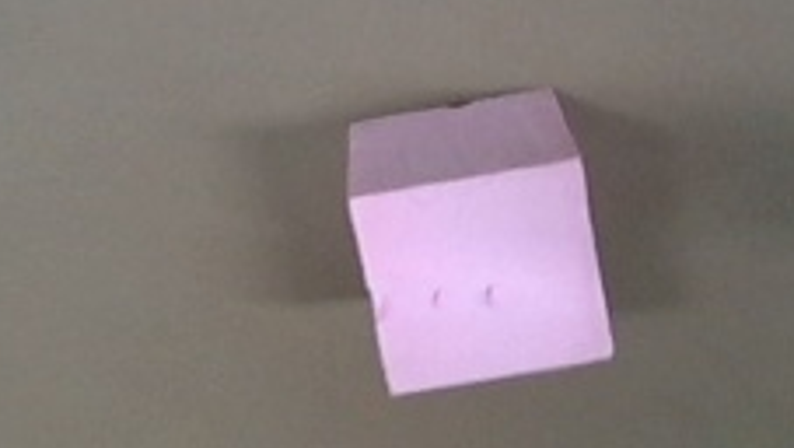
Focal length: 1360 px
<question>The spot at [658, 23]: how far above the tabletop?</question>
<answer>It's 0 centimeters up.</answer>
